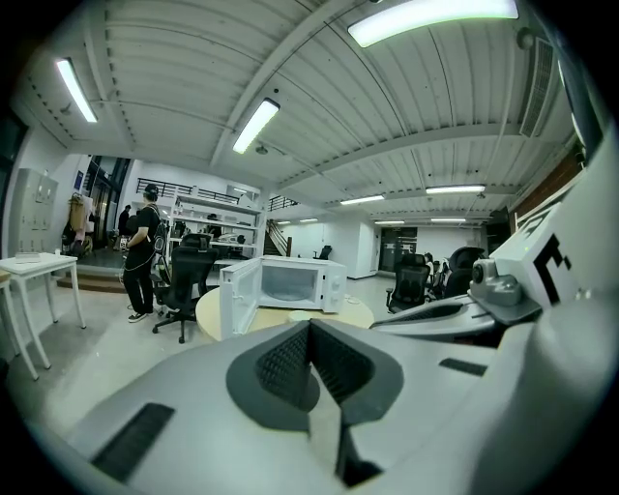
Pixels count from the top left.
Question: Straight-line distance, pixel (342, 198) to pixel (265, 187)?
1. 3.74 m
2. 2.58 m
Answer: 2

Question: How far into the scene is pixel (265, 187), counting from the camera?
1. 3.82 m
2. 7.20 m
Answer: 1

Question: Pixel (259, 218) and pixel (253, 297): which of them is farther from the lens?
1. pixel (253, 297)
2. pixel (259, 218)
Answer: 2

